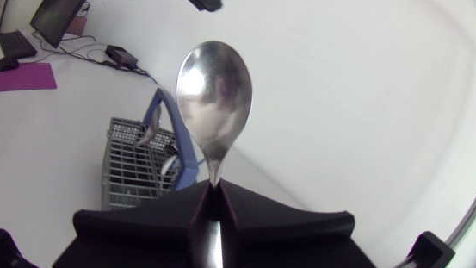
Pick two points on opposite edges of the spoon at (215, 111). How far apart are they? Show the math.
True size ≈ 3.6 cm
Endpoints: (185, 125), (251, 96)
Size in the image = √((251 − 185)² + (125 − 96)²) = 72 px
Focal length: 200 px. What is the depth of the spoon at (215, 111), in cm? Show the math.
Distance = focal length × true size ÷ size in the image = 200 × 3.6 ÷ 72 = 10.0 cm
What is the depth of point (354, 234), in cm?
57.3
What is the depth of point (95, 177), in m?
0.341
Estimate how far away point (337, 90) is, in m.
0.588
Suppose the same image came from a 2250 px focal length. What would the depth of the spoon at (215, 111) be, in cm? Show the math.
Distance = focal length × true size ÷ size in the image = 2250 × 3.6 ÷ 72 = 112.5 cm
